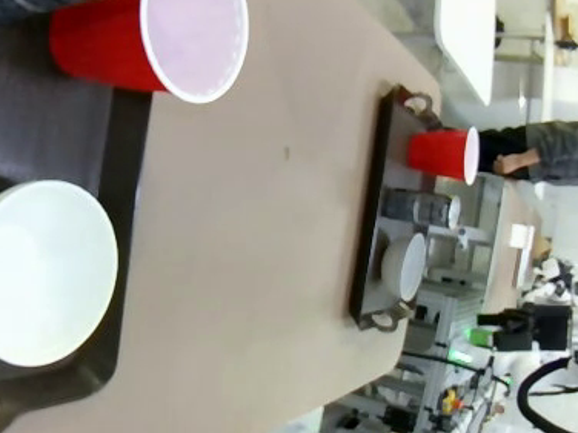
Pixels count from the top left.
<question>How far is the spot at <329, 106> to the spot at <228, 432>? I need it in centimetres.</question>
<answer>around 51.2 centimeters</answer>
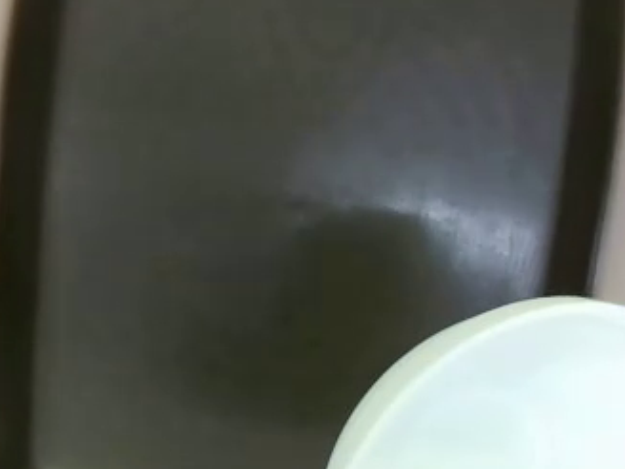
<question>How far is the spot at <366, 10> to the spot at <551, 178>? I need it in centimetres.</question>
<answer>around 12.4 centimeters</answer>
